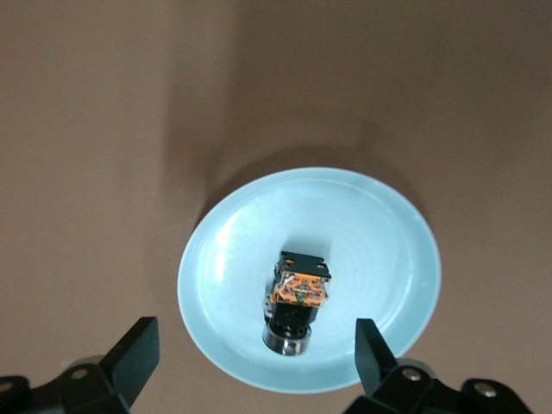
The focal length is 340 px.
Input: Camera distance of the light blue plate at x=371, y=228? No need to be exact.
Output: The depth is 23 cm.
Input: camera to the orange switch at x=298, y=297 distance pls
No need to be exact.
Output: Estimated at 22 cm.
Input: Distance, the light blue plate at x=371, y=228 to the orange switch at x=298, y=297? No need to be exact.
Output: Looks like 7 cm.
